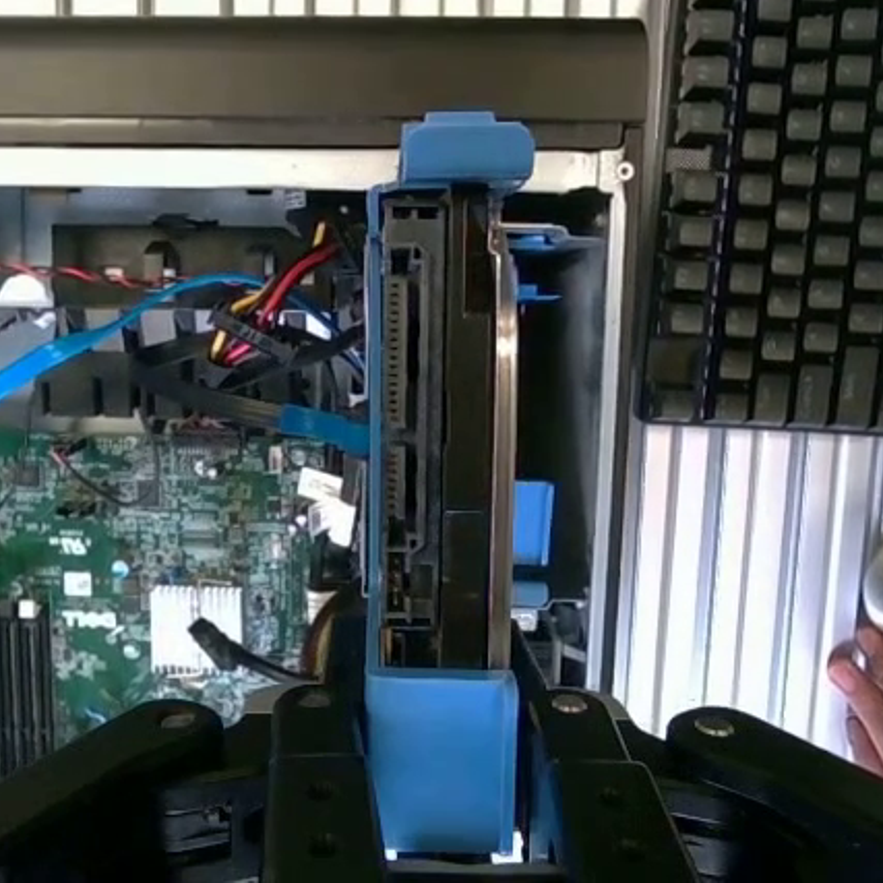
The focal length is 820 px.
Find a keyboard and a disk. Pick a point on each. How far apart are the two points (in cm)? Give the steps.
Keyboard: at (799, 139), depth: about 34.8 cm
Disk: at (437, 408), depth: about 11.6 cm
Difference across the image: about 21.0 cm
Depth difference = 34.8 - 11.6 = 23.2 cm
Distance = sqrt(difference across the image^2 + depth difference^2) = sqrt(21.0^2 + 23.2^2) = 31.3 cm
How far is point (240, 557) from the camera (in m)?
0.396
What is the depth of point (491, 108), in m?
0.220
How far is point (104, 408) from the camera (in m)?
0.313
